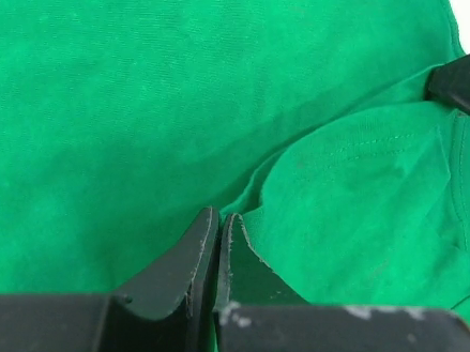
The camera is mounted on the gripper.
**How far sideways must you move the gripper to be aligned with the green cloth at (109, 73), in centimeters? Use signs: + is right.**
-5.0

**Along the line the hand is pointing, how far ahead of the fingertips does the green cloth lie, in centimeters?**
6.6

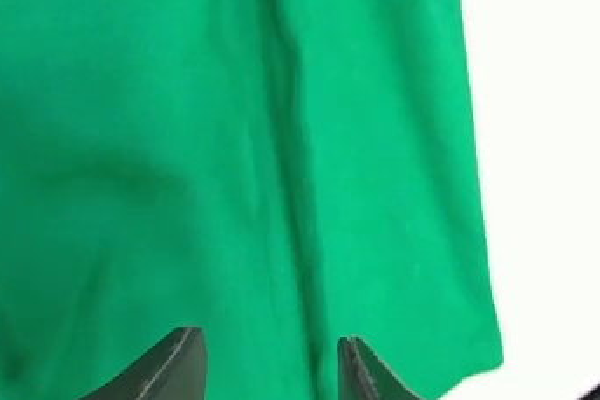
**How far sideways must you move the gripper to be aligned with the green cloth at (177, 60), in centimeters? Count right as positive.**
-3.4

**Along the line the hand is pointing, how far ahead of the fingertips does the green cloth lie, in centimeters?**
11.3

